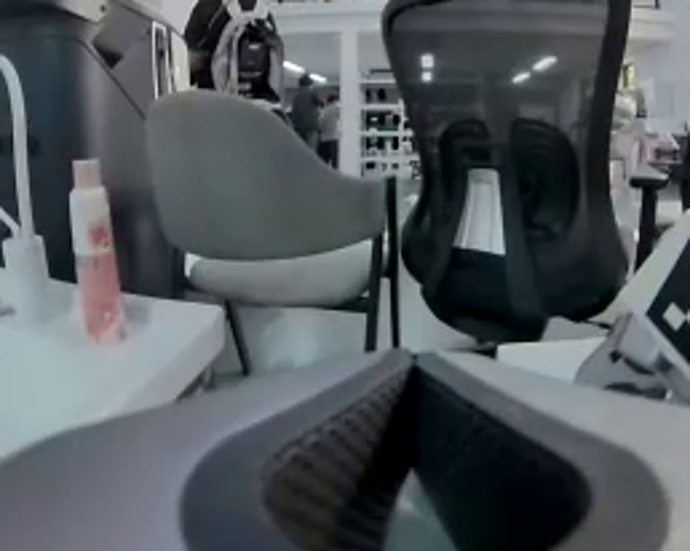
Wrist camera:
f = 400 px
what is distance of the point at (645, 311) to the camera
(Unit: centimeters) 15.4 cm, roughly.
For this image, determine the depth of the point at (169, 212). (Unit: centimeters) Around 69.2 cm.
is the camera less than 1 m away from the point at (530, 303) yes
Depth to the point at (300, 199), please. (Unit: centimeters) That's 63.1 cm.
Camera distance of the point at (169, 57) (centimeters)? Estimated at 96.4 cm.
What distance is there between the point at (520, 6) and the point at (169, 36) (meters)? Roughly 0.906 m.
